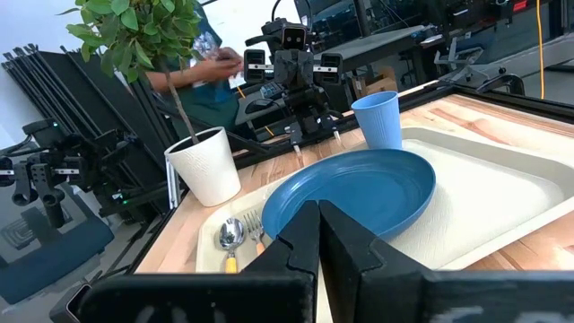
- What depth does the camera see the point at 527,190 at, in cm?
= 34.1
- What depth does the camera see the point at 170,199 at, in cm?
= 71.9
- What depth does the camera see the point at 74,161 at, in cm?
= 65.7
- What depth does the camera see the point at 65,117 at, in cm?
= 254.5
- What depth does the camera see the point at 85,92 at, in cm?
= 263.3
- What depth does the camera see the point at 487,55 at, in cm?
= 357.0
